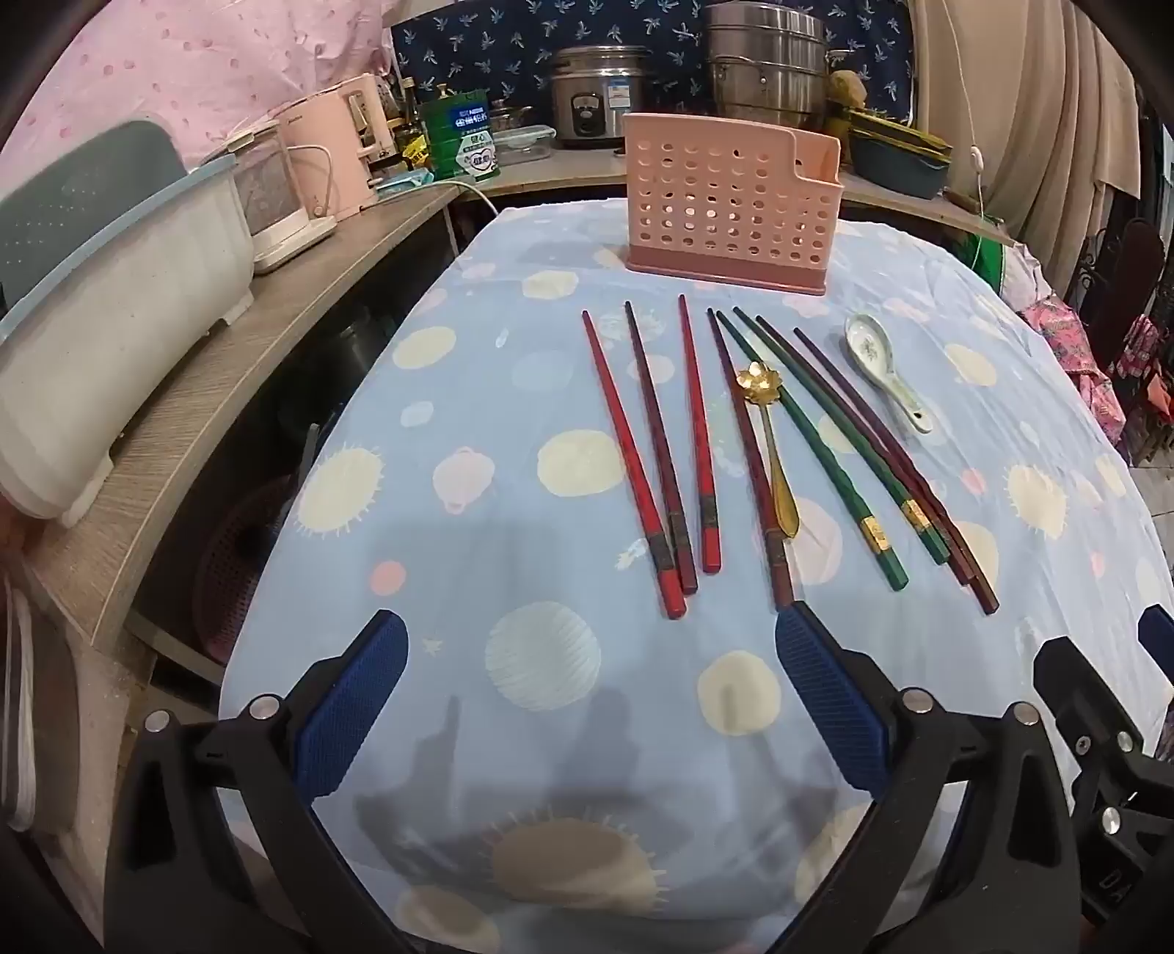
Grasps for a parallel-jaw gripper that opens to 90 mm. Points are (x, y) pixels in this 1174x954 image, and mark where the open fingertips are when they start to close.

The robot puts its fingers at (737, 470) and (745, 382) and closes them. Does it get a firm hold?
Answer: No

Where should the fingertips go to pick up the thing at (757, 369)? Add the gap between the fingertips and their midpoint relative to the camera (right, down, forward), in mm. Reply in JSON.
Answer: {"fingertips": [[740, 357], [781, 418]], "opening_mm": 60, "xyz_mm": [105, -56, 258]}

